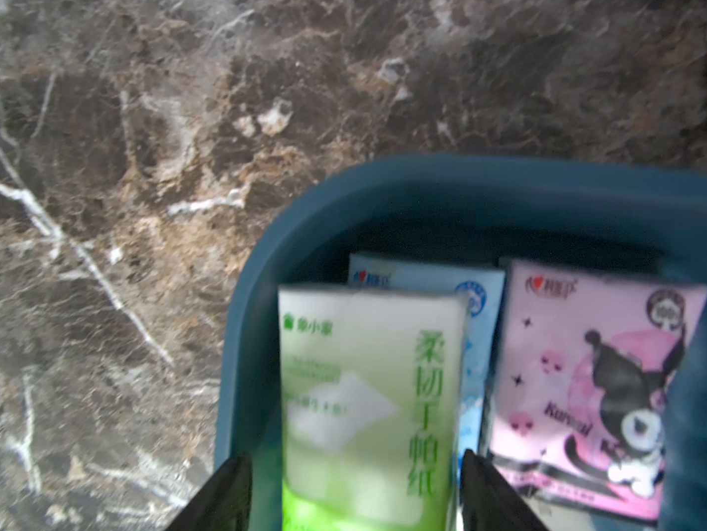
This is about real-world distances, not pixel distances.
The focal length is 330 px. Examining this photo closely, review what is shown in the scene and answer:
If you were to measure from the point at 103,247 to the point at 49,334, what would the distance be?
64mm

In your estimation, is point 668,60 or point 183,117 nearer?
point 668,60

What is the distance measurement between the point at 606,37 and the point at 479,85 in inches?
1.75

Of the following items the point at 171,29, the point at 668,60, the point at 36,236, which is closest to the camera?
the point at 668,60

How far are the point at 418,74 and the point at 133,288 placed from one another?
0.559ft

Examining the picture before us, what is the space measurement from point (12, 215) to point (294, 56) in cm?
18.5

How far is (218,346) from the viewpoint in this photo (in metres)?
0.168

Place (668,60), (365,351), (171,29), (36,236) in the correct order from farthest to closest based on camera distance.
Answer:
1. (36,236)
2. (171,29)
3. (668,60)
4. (365,351)

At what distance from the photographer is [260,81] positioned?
0.154 m

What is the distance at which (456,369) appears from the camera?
3.26 inches

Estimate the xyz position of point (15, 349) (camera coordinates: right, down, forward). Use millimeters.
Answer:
(-203, 47, 199)

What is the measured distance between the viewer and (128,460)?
18.6 cm

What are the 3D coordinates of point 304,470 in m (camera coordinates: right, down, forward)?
(-0.014, 0.054, 0.093)

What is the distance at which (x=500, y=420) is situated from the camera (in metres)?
0.101

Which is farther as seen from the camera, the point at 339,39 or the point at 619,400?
the point at 339,39

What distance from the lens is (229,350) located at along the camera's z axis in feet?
0.293

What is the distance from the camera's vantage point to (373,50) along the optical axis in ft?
0.468

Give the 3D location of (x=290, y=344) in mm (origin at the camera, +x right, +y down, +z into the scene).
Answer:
(-17, 21, 92)

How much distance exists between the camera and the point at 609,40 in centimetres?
12.4

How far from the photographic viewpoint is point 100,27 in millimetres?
171

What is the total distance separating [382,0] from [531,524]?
169 mm

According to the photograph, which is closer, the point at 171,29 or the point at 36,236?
the point at 171,29

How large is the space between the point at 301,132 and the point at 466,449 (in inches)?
5.22
